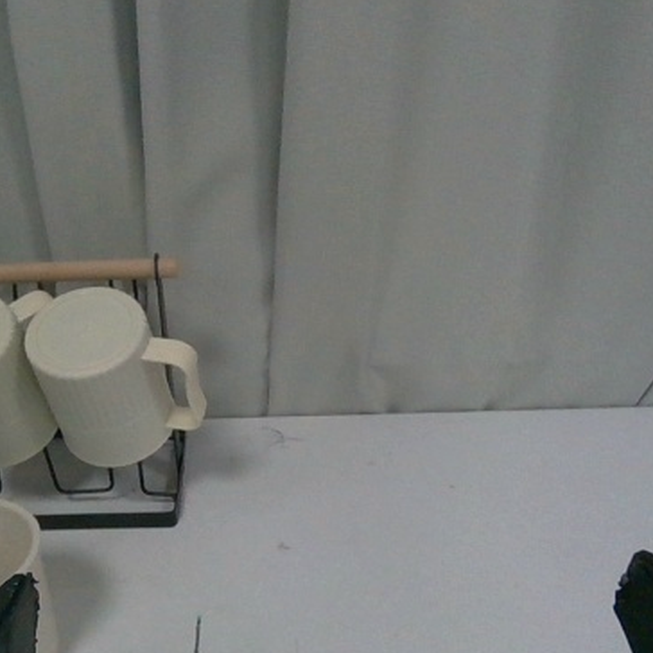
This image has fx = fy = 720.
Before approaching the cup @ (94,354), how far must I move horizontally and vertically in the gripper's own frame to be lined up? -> 95 millimetres left, 107 millimetres down
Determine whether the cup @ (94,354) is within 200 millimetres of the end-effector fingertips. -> No
